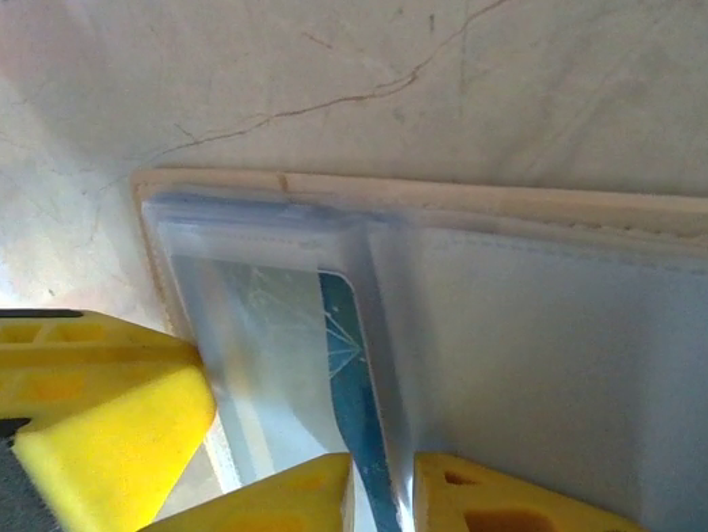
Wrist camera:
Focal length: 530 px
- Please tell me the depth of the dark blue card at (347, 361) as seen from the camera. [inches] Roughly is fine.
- I'd estimate 4 in.
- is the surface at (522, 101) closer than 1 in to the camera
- Nope.
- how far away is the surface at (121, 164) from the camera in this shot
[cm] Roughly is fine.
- 14 cm.
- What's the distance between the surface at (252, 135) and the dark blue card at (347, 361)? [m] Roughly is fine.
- About 0.05 m.
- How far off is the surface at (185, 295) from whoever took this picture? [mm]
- Close to 121 mm.
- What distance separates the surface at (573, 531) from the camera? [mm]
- Depth: 63 mm.
